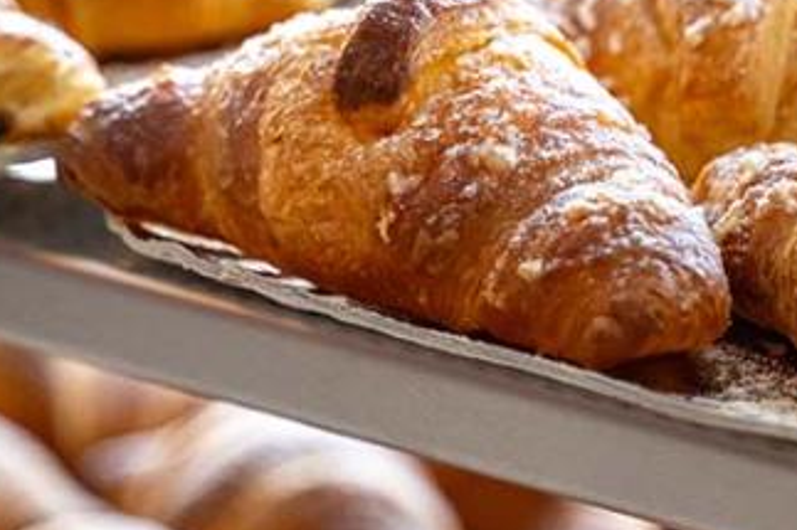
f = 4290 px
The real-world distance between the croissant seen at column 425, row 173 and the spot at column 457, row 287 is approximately 2.4 cm.
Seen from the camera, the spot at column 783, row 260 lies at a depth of 83.6 cm.
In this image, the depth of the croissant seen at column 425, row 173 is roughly 84.6 cm.
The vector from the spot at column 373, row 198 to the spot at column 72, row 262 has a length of 9.3 cm.
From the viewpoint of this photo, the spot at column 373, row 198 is 85.3 cm away.
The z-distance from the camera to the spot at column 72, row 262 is 91.8 cm.
